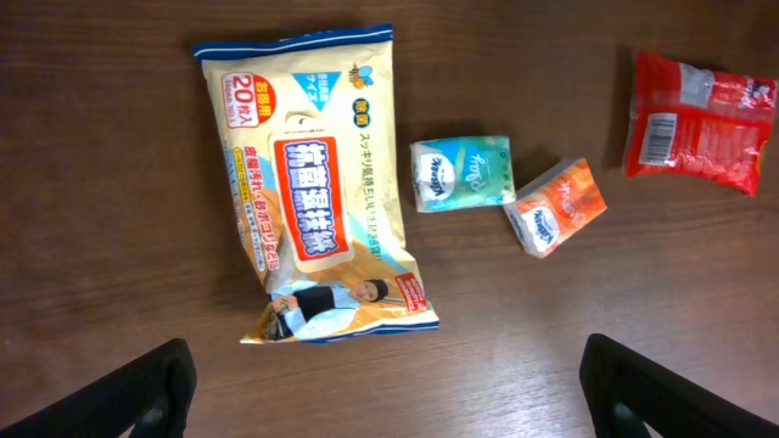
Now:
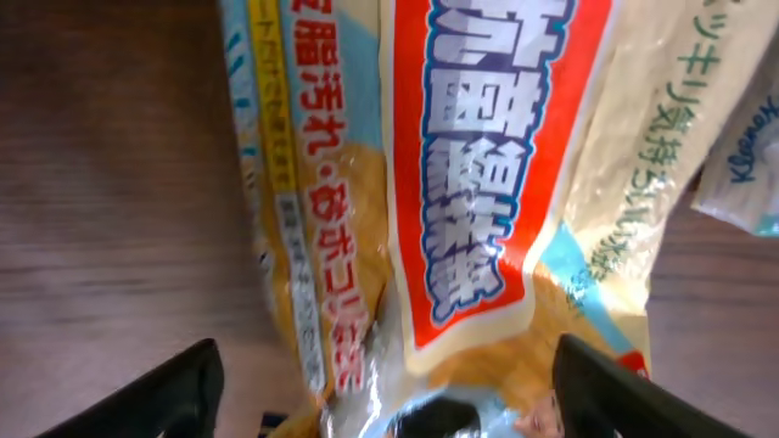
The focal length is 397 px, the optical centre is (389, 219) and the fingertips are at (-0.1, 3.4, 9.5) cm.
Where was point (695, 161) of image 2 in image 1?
[381, 182]
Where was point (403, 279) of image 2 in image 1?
[290, 234]
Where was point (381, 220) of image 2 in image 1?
[278, 213]
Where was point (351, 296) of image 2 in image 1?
[270, 233]
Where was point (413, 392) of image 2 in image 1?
[301, 276]
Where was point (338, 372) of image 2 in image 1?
[269, 262]
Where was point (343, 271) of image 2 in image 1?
[267, 226]
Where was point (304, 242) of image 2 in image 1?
[254, 218]
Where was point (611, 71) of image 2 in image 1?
[344, 161]
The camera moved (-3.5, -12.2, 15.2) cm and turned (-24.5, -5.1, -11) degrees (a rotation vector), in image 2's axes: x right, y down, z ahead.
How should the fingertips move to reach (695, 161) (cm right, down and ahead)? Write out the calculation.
Same point in image 1: (381, 182)
Lens distortion: small
Without the rotation = (381, 182) rotated by (24.5, 5.1, 11) degrees = (445, -5)
Parallax in x = 445 - 695 = -250 px
Pixels from centre = 445 - 389 = 56 px
Depth = (focal length * move right - pixels from centre * move ahead) / parallax = (397 * (-3.5) - 56 * 15.2) / (-250) = (-1389.5 - 851.2) / (-250) = -2240.7 / (-250) = 9.0 cm
Right of the camera = (x - centre x) * depth / focal length = (695 - 389) * 9.0 / 397 = 6.9 cm
Down from the camera = (y - centre y) * depth / focal length = (161 - 219) * 9.0 / 397 = -1.3 cm
Offset = (right, down, depth) - fingertips = (6.9, -1.3, 9.0) - (-0.1, 3.4, 9.5) = (7.0, -4.7, -0.5) cm
Is that point where the fingertips would close? no
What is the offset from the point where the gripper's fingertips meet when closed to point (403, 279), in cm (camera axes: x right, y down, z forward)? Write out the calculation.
Same point in image 1: (290, 234)
Lens distortion: small
Without the rotation = (290, 234) rotated by (24.5, 5.1, 11) degrees = (336, 40)
Parallax in y = 40 - 279 = -239 px
Pixels from centre = 40 - 219 = -179 px
Depth = (focal length * move down - pixels from centre * move ahead) / parallax = (397 * (-12.2) - (-179) * 15.2) / (-239) = (-4843.4 - (-2720.8)) / (-239) = -2122.6 / (-239) = 8.9 cm
Right of the camera = (x - centre x) * depth / focal length = (403 - 389) * 8.9 / 397 = 0.3 cm
Down from the camera = (y - centre y) * depth / focal length = (279 - 219) * 8.9 / 397 = 1.3 cm
Offset = (right, down, depth) - fingertips = (0.3, 1.3, 8.9) - (-0.1, 3.4, 9.5) = (0.4, -2.1, -0.6) cm
Is that point where the fingertips would close? no
